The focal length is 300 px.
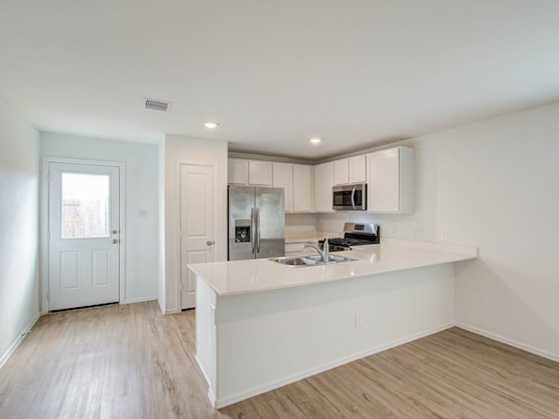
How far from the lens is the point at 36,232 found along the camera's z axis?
375cm

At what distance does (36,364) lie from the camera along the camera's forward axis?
2681mm

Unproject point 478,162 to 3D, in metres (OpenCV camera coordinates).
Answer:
(2.21, -0.52, 3.25)

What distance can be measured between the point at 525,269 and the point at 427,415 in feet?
6.16

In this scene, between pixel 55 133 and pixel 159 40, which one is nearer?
pixel 159 40

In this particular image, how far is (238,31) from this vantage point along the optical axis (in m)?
1.63

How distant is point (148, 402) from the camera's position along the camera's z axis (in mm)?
2141

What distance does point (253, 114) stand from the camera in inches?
120

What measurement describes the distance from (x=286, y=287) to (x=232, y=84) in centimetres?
161

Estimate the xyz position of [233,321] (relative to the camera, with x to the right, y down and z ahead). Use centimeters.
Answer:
(-34, 82, 215)

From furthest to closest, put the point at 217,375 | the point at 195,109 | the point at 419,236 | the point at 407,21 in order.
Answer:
the point at 419,236 > the point at 195,109 > the point at 217,375 > the point at 407,21

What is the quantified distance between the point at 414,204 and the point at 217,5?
341 cm

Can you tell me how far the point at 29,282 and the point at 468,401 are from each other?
14.8 feet

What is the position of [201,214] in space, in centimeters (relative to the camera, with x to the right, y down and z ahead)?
(-107, 6, 409)

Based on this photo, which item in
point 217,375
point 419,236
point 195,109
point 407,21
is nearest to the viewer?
point 407,21

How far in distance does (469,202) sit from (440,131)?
37.5 inches

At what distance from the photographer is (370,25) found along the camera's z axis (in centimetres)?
157

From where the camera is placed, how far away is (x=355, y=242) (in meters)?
4.58

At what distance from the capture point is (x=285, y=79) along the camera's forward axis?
7.29ft

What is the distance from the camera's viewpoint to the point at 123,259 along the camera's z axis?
14.4 feet

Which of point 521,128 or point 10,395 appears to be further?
point 521,128

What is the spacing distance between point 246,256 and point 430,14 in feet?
11.5

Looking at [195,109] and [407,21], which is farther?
[195,109]
